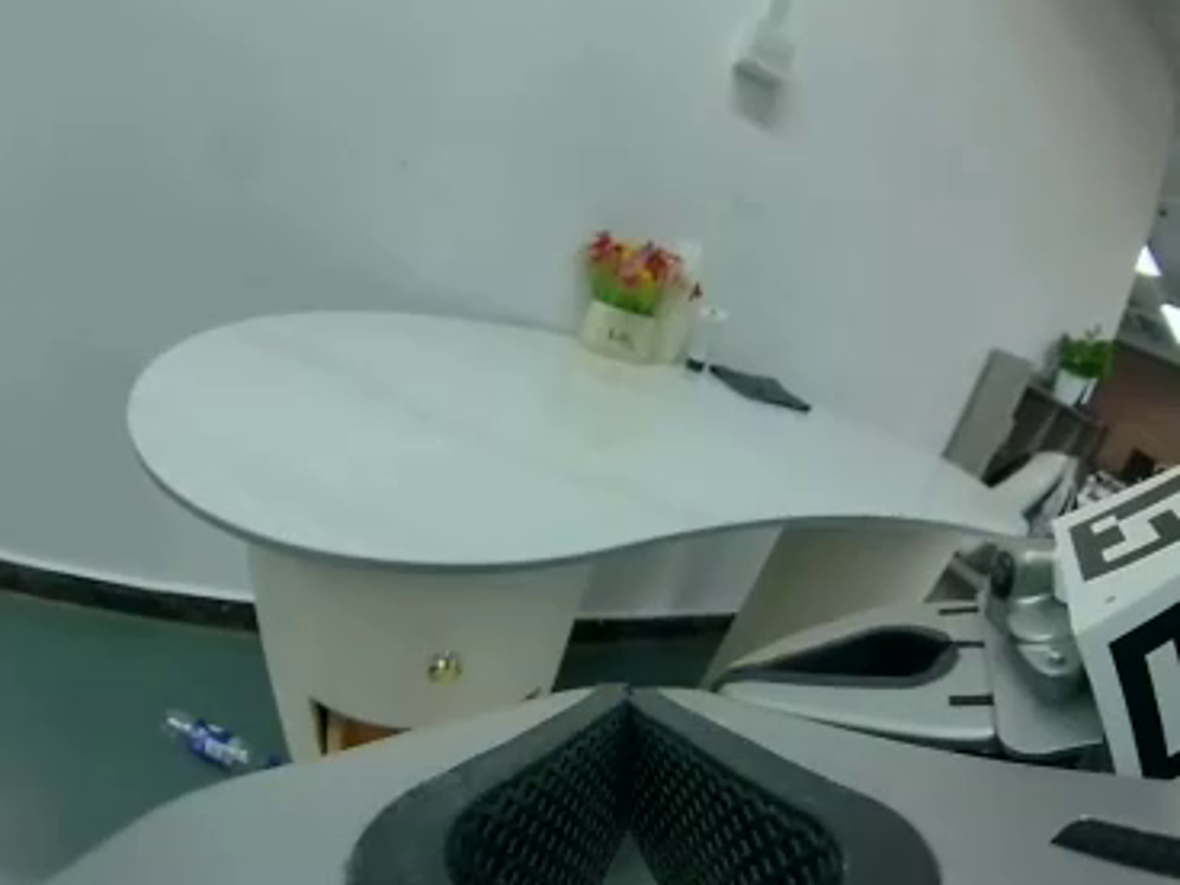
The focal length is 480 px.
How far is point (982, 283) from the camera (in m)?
1.02
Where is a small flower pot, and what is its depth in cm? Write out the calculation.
Position in the image: (614, 331)
Endpoints: (584, 324), (661, 345)
Span in pixels = sqrt((661 - 584)^2 + (345 - 324)^2) = 80 px
True span ≈ 12.8 cm
Depth = focal length * true span / span in pixels = 480 * 12.8 / 80 = 76.8 cm
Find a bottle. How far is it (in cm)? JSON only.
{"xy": [206, 742], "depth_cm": 60.2}
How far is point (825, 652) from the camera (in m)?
0.18
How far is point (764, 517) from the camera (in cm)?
39.2
